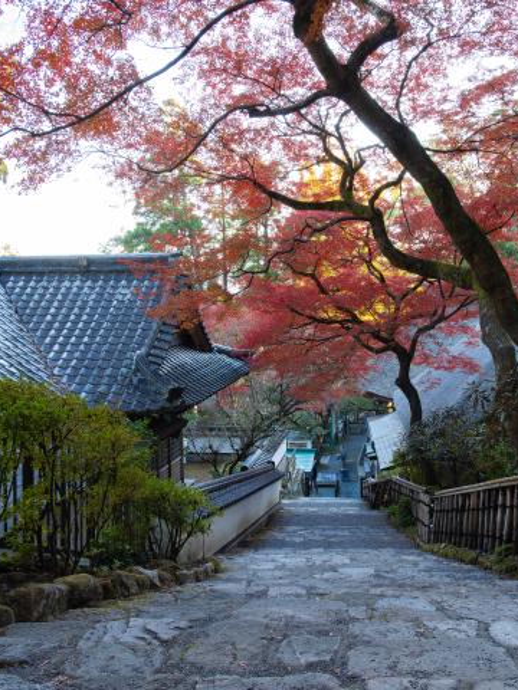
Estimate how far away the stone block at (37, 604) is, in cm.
353.9
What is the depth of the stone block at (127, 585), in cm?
470.3
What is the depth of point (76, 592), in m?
4.094
